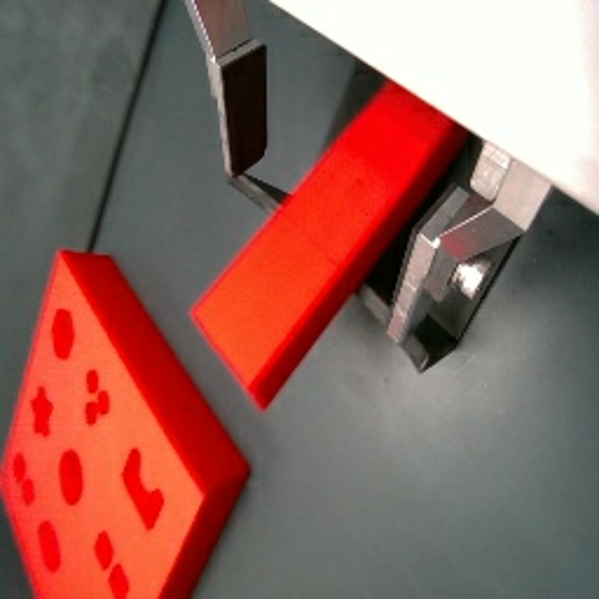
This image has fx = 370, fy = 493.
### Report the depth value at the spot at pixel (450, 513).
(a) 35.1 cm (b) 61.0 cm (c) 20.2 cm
(c) 20.2 cm

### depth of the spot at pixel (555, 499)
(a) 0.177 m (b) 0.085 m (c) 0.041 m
(a) 0.177 m

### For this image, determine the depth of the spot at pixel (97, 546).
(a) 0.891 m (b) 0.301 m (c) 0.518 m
(b) 0.301 m

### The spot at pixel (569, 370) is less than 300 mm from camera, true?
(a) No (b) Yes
(b) Yes

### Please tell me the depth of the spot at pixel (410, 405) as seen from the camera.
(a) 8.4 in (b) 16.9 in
(a) 8.4 in

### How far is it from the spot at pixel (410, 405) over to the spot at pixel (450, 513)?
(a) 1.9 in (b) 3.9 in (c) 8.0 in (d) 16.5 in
(a) 1.9 in

